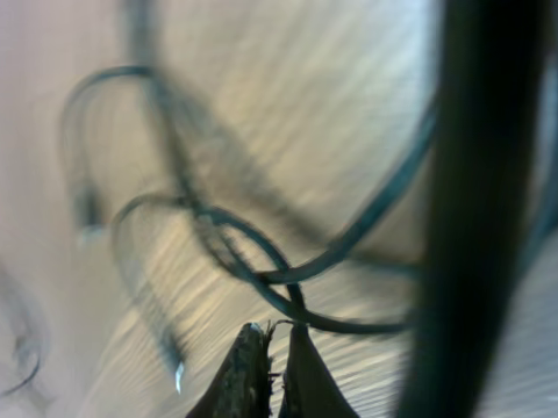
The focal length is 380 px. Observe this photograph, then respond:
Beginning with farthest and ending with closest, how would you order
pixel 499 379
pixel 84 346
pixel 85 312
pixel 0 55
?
pixel 84 346 → pixel 85 312 → pixel 0 55 → pixel 499 379

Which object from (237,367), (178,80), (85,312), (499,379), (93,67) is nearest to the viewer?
(237,367)

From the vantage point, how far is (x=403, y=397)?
137 millimetres

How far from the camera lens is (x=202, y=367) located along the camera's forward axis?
0.239 metres

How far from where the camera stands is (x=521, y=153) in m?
0.089

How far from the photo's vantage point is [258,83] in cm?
13.7

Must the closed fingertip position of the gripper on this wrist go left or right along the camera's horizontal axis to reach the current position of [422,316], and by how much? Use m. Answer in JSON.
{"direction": "right", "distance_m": 0.046}

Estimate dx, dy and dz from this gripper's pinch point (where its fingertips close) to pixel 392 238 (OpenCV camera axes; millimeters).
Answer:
(35, -25, 25)

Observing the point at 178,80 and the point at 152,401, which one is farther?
the point at 152,401

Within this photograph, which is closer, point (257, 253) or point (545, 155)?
point (545, 155)

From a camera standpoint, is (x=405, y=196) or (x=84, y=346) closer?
(x=405, y=196)

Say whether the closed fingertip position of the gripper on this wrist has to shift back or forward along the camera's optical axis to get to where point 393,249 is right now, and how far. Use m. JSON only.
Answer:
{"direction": "forward", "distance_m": 0.026}

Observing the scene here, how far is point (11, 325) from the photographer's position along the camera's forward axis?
2.481 feet

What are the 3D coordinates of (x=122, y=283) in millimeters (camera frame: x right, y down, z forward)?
(-117, 56, 285)

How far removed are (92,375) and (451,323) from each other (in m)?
0.445

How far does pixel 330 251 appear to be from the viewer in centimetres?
13.9

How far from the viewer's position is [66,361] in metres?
0.508

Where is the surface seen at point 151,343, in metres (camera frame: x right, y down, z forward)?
(-0.095, 0.101, 0.283)

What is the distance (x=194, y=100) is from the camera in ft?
0.535

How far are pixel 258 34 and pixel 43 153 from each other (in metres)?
0.264

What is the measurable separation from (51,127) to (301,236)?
23.8 cm

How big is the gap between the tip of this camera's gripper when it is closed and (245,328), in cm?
10.1

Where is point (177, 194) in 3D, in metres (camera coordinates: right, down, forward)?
(-0.052, -0.008, 0.196)

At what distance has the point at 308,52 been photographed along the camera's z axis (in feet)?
0.392

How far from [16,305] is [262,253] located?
2.148 feet

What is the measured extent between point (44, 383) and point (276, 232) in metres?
0.755

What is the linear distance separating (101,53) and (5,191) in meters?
0.334
